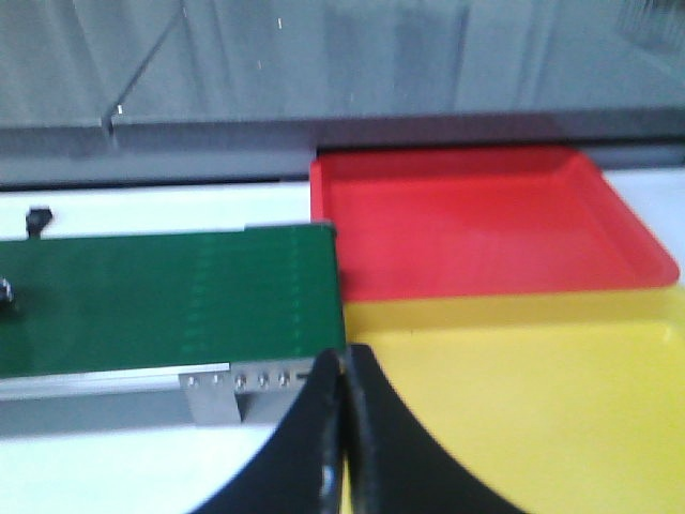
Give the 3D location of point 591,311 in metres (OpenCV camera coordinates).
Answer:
(0.215, 0.056, 0.452)

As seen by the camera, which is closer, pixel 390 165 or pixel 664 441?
pixel 664 441

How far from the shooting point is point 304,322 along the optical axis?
376 millimetres

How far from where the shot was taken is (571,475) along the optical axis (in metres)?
0.357

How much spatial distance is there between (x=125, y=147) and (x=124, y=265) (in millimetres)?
210

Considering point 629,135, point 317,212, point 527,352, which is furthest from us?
point 629,135

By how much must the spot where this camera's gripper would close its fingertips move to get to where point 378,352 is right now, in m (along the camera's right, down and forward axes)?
(0.030, 0.058, 0.320)

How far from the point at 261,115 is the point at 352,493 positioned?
0.526m

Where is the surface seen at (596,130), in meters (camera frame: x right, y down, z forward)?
(0.291, -0.129, 0.600)

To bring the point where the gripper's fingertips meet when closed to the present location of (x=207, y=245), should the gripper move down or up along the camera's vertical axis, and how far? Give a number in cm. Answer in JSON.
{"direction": "up", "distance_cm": 3.1}

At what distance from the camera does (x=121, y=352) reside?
0.357 meters

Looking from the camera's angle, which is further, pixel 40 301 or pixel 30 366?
pixel 40 301

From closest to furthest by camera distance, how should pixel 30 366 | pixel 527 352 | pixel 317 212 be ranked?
1. pixel 30 366
2. pixel 527 352
3. pixel 317 212

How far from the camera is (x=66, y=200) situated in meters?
0.608

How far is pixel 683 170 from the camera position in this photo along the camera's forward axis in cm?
64.2

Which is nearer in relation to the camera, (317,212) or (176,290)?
(176,290)

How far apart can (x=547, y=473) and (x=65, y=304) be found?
361 millimetres

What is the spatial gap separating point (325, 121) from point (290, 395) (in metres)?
0.301

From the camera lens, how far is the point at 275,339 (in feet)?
1.194

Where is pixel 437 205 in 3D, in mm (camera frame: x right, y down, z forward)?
(111, -45, 595)

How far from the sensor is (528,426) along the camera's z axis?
386 mm

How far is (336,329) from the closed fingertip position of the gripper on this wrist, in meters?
0.255

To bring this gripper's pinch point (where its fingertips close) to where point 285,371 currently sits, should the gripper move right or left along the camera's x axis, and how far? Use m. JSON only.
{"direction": "left", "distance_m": 0.039}

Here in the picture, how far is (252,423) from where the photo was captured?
1.291 feet

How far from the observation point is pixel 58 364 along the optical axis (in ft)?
1.148

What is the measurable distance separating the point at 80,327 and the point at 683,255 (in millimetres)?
542

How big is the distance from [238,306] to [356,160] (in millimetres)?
288
